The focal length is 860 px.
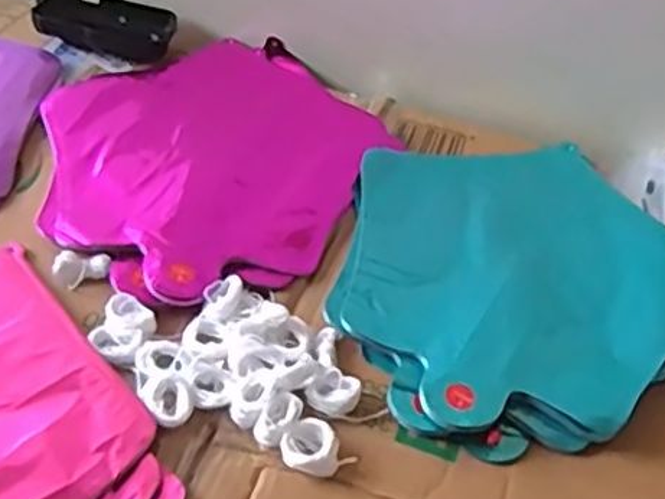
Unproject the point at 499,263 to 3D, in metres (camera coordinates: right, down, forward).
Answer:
(0.106, 0.008, 0.556)

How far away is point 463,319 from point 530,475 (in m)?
0.095

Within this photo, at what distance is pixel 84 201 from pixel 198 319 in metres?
0.122

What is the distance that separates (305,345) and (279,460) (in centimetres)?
7.0

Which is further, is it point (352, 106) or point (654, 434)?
point (352, 106)

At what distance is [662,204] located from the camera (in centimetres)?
63.1

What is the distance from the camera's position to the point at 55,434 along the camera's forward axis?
0.430 metres

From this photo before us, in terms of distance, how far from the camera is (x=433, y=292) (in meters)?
0.530

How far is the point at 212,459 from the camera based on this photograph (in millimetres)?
446

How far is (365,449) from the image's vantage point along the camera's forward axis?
18.07 inches

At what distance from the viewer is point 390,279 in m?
0.539

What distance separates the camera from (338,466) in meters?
0.446

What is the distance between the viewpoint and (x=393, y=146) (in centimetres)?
63.2

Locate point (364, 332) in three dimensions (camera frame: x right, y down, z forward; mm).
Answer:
(18, 48, 509)

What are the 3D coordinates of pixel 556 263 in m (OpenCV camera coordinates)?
(0.143, 0.008, 0.561)

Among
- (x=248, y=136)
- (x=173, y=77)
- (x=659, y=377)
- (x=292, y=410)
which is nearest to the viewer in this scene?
(x=292, y=410)

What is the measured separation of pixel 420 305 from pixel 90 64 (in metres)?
0.343

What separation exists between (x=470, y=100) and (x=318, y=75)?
0.127m

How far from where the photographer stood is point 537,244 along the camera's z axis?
1.880ft

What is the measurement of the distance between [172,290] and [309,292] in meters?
0.084

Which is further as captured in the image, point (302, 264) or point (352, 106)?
point (352, 106)

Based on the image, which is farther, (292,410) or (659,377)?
(659,377)

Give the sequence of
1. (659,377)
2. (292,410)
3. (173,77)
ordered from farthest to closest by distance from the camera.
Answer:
1. (173,77)
2. (659,377)
3. (292,410)
